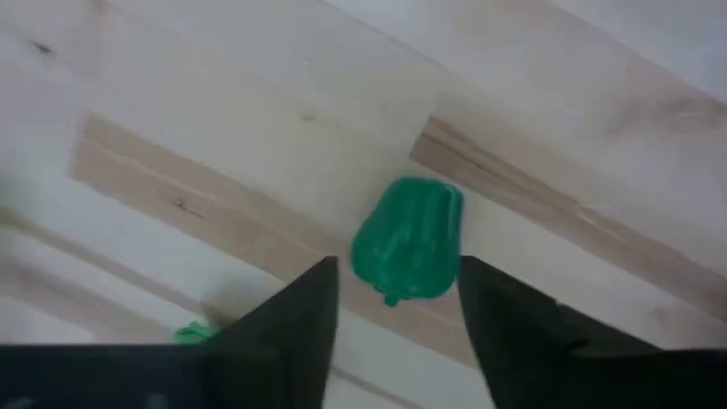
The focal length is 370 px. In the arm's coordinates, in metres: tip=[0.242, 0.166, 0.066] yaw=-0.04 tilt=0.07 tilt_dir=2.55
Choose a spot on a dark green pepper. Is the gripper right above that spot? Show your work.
Dark green pepper: pixel (408, 240)
Going straight down, the gripper lands at: (396, 223)
Error right in the image ≈ 0.005 m
Error up in the image ≈ -0.006 m
Image right, in the arm's axes = (cos(yaw), sin(yaw)) = (cos(-0.04), sin(-0.04)) = (0.999, -0.040)
Image up, in the arm's axes = (-sin(yaw), cos(yaw)) = (0.040, 0.999)
Move = error right * image right + error up * image up = 0.005 * (0.999, -0.040) + (-0.006) * (0.040, 0.999) = (0.005, -0.006) m
New position = tip + move = (0.242, 0.166) + (0.005, -0.006) = (0.247, 0.160) m
Distance to move = sqrt(0.005^2 + (-0.006)^2) = 0.008 m
Lined up (within 0.02 m)? 0.008 < 0.02, so yes
